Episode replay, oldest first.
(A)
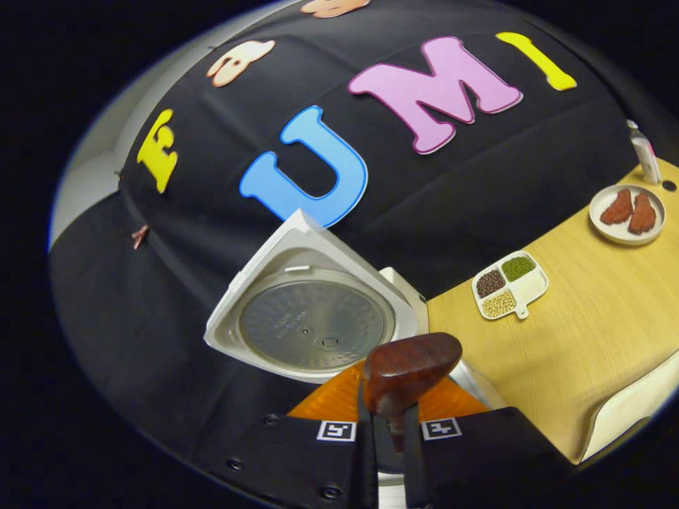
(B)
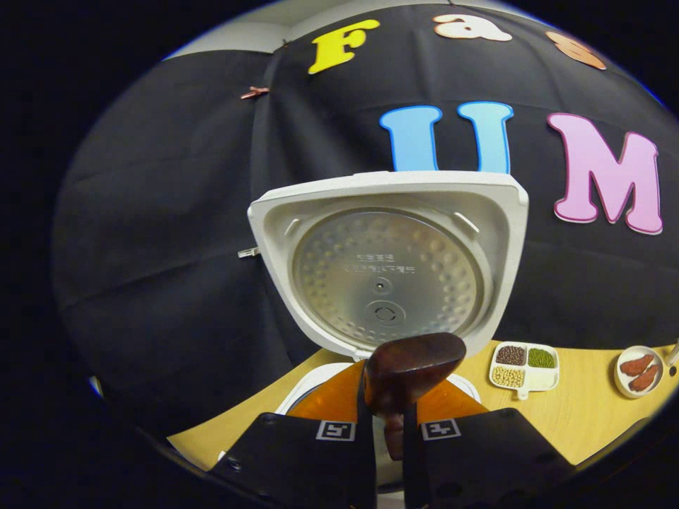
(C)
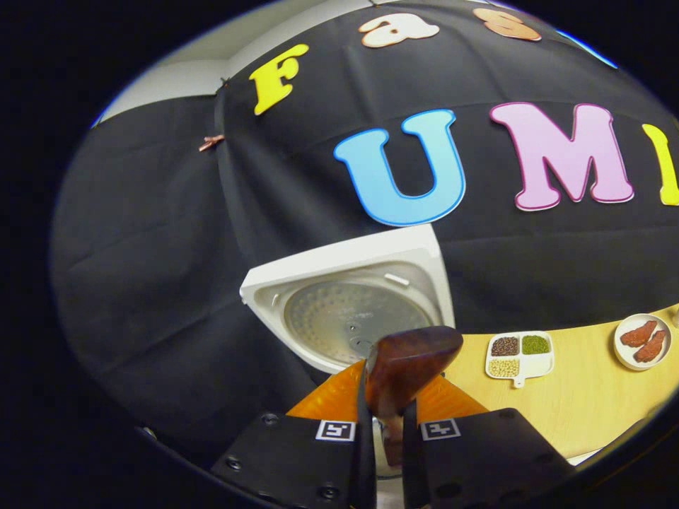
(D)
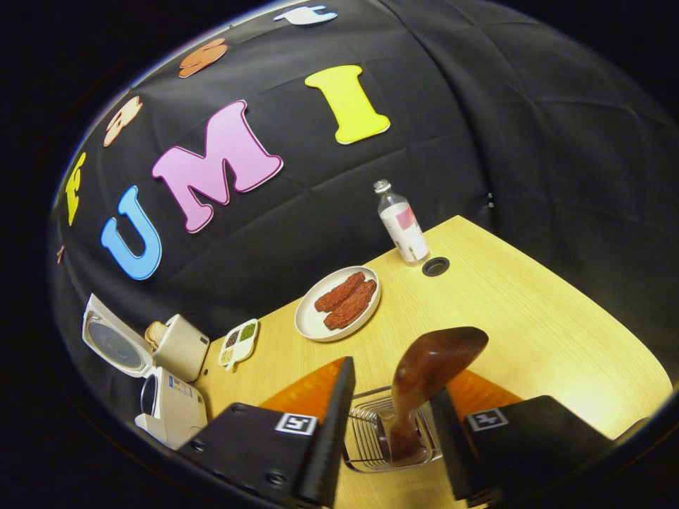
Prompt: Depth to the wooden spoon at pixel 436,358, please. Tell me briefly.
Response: Around 80 mm.

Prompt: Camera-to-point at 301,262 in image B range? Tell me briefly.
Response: I'd estimate 223 mm.

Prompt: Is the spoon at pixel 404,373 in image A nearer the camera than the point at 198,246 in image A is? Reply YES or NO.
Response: YES

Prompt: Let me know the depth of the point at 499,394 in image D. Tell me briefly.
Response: It's about 66 mm away.

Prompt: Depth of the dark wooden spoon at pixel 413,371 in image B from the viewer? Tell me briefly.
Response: I'd estimate 60 mm.

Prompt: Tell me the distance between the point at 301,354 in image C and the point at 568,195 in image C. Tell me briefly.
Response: I get 662 mm.

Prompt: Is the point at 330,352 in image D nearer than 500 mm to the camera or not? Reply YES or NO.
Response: YES

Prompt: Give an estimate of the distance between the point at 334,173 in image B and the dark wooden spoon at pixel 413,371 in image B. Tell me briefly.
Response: I'd say 638 mm.

